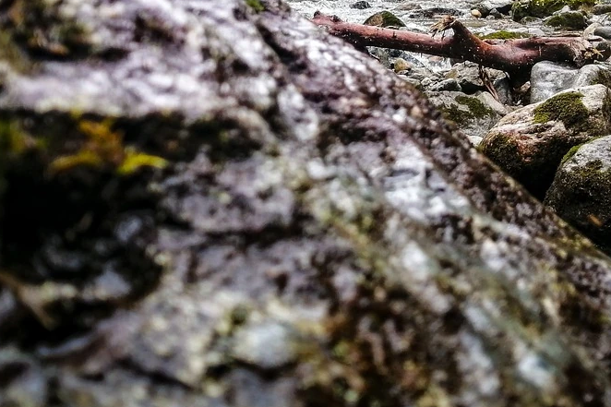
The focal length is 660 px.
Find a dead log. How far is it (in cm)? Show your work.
Position in the image: (467, 46)
Edges: (311, 20), (605, 58)
Span in the image = √((605 − 311)² + (58 − 20)²) = 296 px
Actual span ≈ 204.1 cm
Depth = focal length × actual span / span in the image = 660 × 204.1 / 296 = 455.1 cm
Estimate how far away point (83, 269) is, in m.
1.066
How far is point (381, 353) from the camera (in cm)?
111.1
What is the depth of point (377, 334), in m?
1.119
